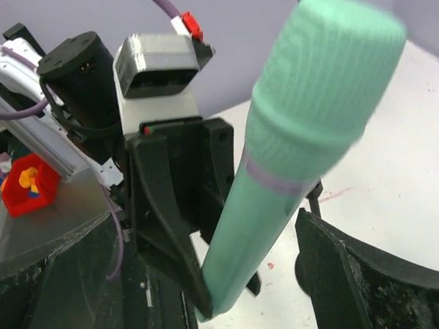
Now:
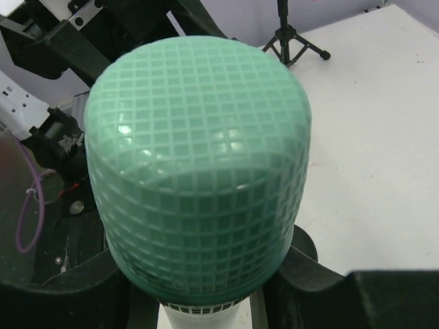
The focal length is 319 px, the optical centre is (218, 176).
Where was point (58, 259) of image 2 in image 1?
[142, 284]
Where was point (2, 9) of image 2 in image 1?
hidden
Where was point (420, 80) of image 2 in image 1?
[432, 107]
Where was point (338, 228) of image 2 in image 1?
[375, 242]
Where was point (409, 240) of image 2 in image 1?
[437, 248]
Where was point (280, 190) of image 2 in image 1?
moved
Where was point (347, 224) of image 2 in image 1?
[383, 238]
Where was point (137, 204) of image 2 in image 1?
moved
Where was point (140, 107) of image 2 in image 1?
moved
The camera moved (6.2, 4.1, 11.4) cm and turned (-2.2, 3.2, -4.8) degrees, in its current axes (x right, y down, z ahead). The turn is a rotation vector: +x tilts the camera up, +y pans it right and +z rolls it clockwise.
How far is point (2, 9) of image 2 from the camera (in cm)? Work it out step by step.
Match in image 1: hidden, so can't triangulate
Depth by eye ≈ 32.9 cm
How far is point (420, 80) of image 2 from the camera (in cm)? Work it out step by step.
Match in image 1: (432, 107)
Lens distortion: small
Corrected for the turn = (432, 107) rotated by (2.2, -3.2, 4.8) degrees = (414, 114)
Disparity in y = 114 − 80 = 34 px
Pixels from centre = 114 − 176 = -62 px
Depth = (focal length × move down − pixels from centre × move ahead) ÷ disparity = (319 × 4.1 − (-62) × 11.4) ÷ 34 = (1307.9 − (-706.8)) ÷ 34 = 2014.7 ÷ 34 = 59.3 cm
